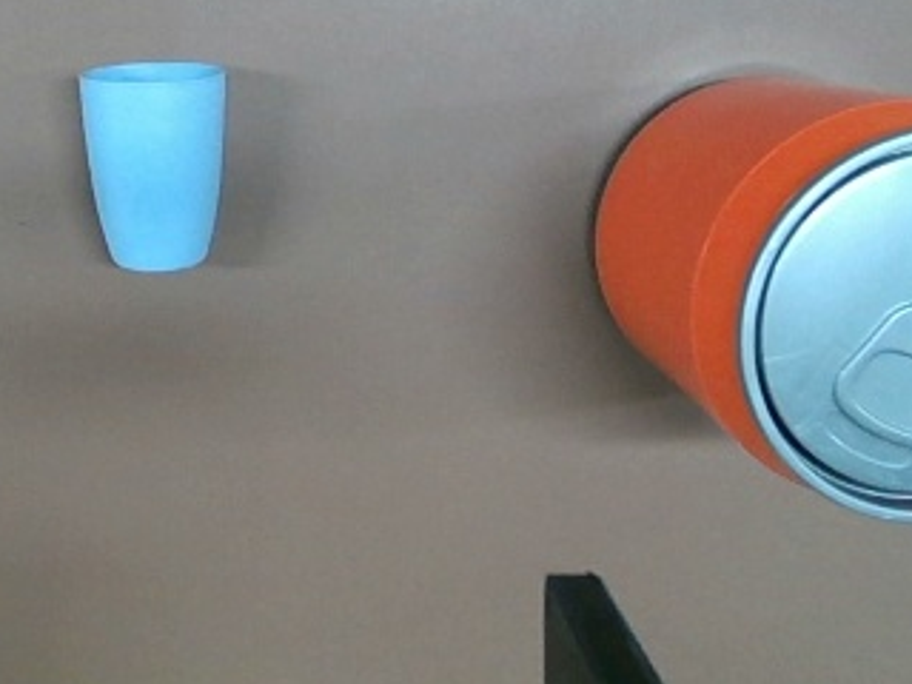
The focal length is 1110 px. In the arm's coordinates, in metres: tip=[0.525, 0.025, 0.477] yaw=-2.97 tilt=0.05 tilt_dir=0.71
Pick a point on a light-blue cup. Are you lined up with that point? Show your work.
Light-blue cup: pixel (158, 109)
Spot straight below the gripper: (304, 178)
Gap right in the image ≈ -0.073 m
Gap up in the image ≈ 0.045 m
Image right, in the arm's axes = (cos(yaw), sin(yaw)) = (cos(-2.97), sin(-2.97)) = (-0.985, -0.171)
Image up, in the arm's axes = (-sin(yaw), cos(yaw)) = (0.171, -0.985)
Move = gap right * image right + gap up * image up = -0.073 * (-0.985, -0.171) + 0.045 * (0.171, -0.985) = (0.080, -0.032) m
Target = tip + move = (0.525, 0.025) + (0.080, -0.032) = (0.605, -0.007) m
Length of the move = sqrt(0.080^2 + (-0.032)^2) = 0.086 m
Lined up (within 0.02 m)? 0.086 >= 0.02, so no
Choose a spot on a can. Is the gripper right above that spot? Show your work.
Can: pixel (893, 286)
Spot straight below the gripper: (304, 178)
Gap right in the image ≈ 0.238 m
Gap up in the image ≈ -0.019 m
Image right, in the arm's axes = (cos(yaw), sin(yaw)) = (cos(-2.97), sin(-2.97)) = (-0.985, -0.171)
Image up, in the arm's axes = (-sin(yaw), cos(yaw)) = (0.171, -0.985)
Move = gap right * image right + gap up * image up = 0.238 * (-0.985, -0.171) + (-0.019) * (0.171, -0.985) = (-0.238, -0.022) m
Target = tip + move = (0.525, 0.025) + (-0.238, -0.022) = (0.287, 0.003) m
Length of the move = sqrt((-0.238)^2 + (-0.022)^2) = 0.239 m
Lined up (within 0.02 m)? 0.239 >= 0.02, so no
